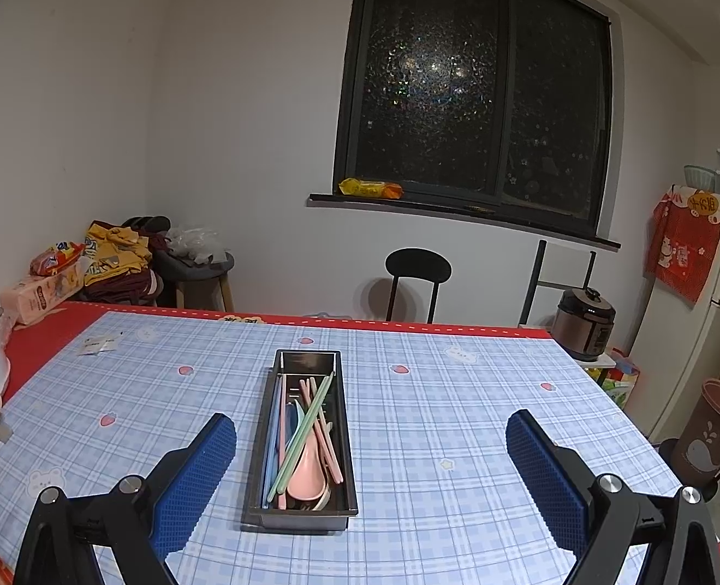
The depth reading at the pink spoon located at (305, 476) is 304 mm.
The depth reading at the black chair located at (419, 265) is 1236 mm.
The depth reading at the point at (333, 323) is 689 mm.
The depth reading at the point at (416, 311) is 1475 mm.
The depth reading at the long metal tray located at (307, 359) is 504 mm.
